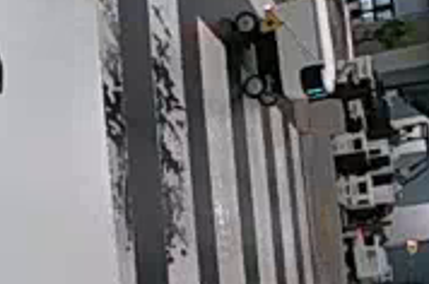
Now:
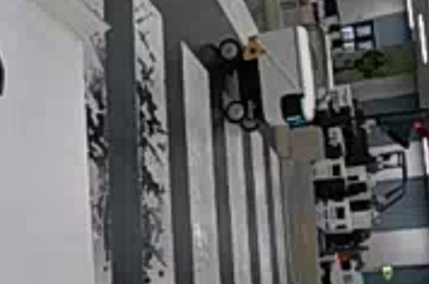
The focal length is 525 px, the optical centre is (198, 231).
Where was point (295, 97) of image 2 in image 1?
[315, 69]
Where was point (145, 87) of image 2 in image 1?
[162, 64]
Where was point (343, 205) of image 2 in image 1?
[365, 180]
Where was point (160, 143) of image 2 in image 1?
[178, 119]
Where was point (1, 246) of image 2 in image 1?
[16, 218]
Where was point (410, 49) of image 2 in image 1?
out of view
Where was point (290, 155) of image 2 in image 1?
[309, 130]
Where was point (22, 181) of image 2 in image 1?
[36, 149]
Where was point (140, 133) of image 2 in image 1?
[158, 110]
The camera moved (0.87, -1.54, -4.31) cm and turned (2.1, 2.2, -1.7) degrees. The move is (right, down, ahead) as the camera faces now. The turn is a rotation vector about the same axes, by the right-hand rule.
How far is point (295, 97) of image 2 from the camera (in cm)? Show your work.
Same point in image 1: (315, 69)
Lens distortion: small
Without the rotation = (315, 69) rotated by (-2.1, -2.2, 1.7) degrees = (297, 94)
Disparity in y = 94 − 97 = -3 px, too small to triangulate
Estimated depth ≈ 419.7 cm
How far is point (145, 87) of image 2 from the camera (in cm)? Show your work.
Same point in image 1: (162, 64)
Lens distortion: small
Without the rotation = (162, 64) rotated by (-2.1, -2.2, 1.7) degrees = (147, 83)
Disparity in y = 83 − 87 = -4 px, too small to triangulate
Estimated depth ≈ 286.5 cm
